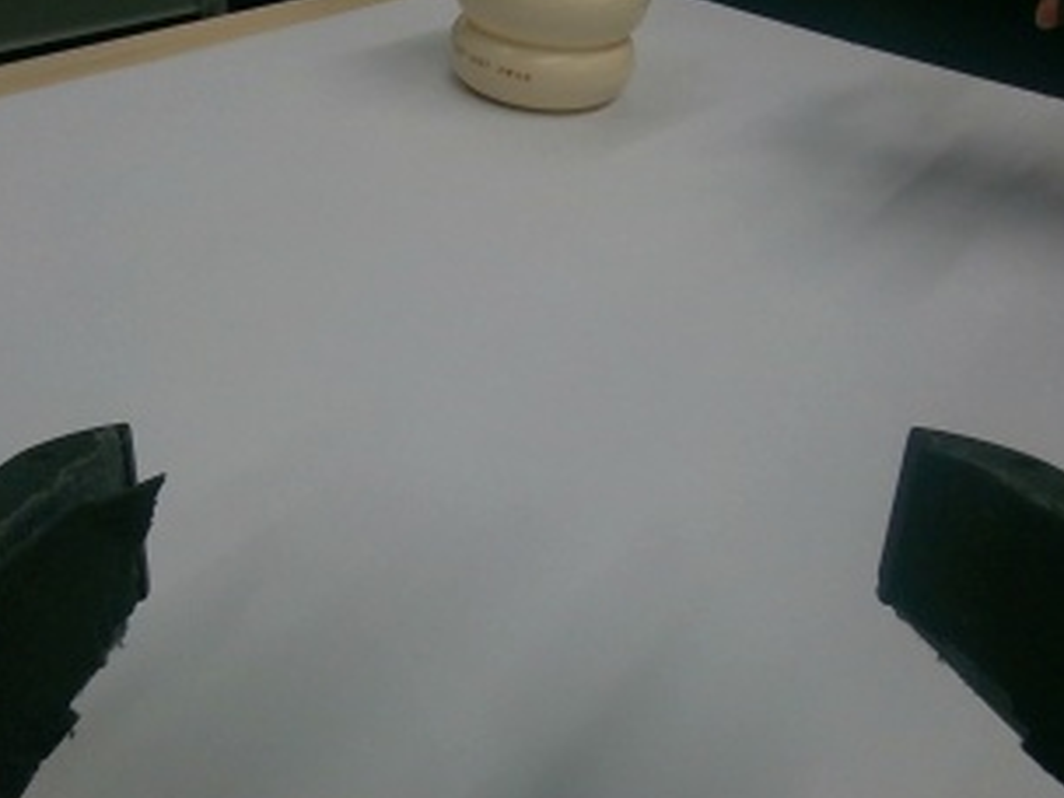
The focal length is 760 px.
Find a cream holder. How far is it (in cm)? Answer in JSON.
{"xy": [544, 47], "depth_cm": 37.5}
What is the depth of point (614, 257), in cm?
30.0
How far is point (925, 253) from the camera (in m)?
0.325
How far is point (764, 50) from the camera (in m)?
0.505
